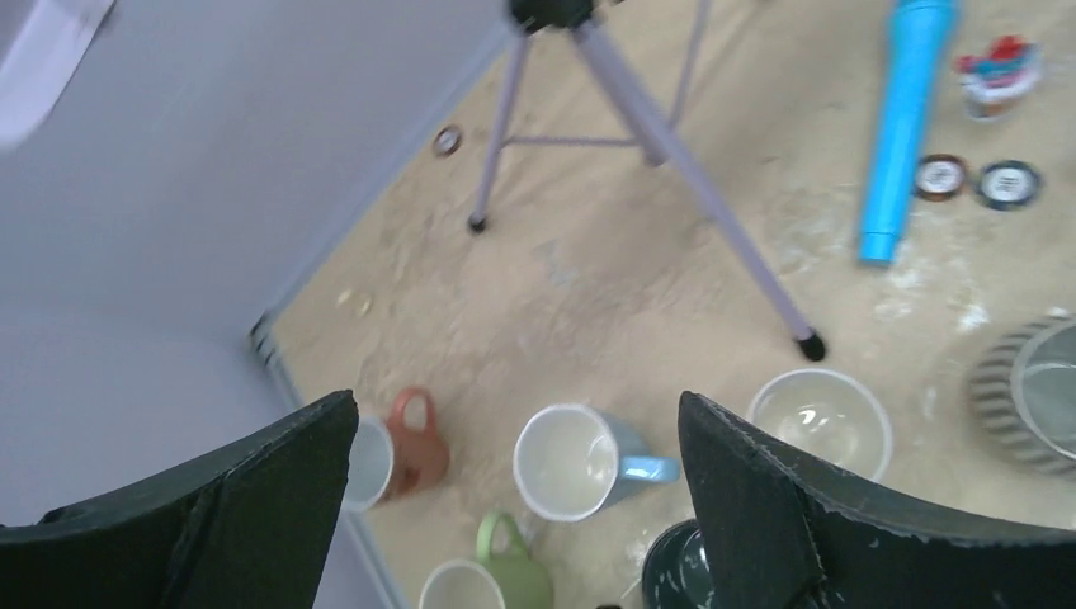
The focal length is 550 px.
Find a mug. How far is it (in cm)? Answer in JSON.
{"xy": [397, 451], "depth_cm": 48.4}
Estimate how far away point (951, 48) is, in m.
0.44
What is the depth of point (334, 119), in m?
0.64
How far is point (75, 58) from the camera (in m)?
0.16
